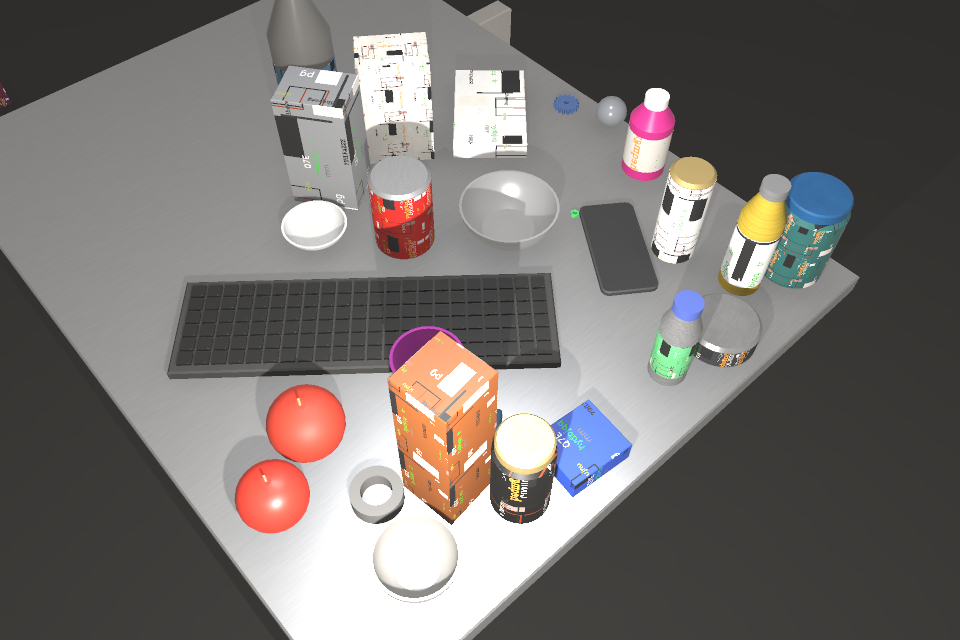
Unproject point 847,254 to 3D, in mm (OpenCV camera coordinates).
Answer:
(978, -174, 2230)

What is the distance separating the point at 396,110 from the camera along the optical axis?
1.070 metres

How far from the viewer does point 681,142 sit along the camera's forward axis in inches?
98.08

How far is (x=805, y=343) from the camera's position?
6.746ft

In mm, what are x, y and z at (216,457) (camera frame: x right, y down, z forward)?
(-274, 143, 873)

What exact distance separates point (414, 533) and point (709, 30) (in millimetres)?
2483

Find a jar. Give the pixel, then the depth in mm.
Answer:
(810, 229), 925 mm

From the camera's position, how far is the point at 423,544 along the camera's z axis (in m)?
0.812

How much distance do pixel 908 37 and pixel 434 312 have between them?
254.5cm

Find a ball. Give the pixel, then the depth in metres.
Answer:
(611, 111), 1.152 metres

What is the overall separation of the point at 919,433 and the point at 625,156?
1228 mm

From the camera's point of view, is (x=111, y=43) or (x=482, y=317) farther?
(x=111, y=43)

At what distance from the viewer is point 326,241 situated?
104.8 cm

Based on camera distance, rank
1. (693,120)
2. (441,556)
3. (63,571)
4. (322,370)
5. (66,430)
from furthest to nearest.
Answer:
(693,120), (66,430), (63,571), (322,370), (441,556)

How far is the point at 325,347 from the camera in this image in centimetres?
94.0

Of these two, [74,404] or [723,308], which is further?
[74,404]

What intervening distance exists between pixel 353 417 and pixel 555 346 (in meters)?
0.237

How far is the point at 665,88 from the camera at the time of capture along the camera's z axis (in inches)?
104.00

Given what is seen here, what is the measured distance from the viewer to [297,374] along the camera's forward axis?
930 mm
